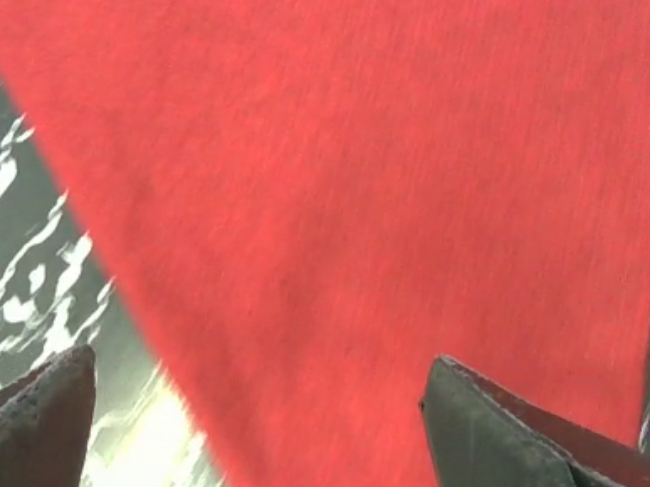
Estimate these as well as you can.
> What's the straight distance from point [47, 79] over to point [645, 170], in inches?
12.4
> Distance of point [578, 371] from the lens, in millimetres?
302
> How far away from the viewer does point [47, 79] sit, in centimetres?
36.7
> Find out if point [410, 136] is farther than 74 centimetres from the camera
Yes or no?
No
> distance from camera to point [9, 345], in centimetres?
34.3
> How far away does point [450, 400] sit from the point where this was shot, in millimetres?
129
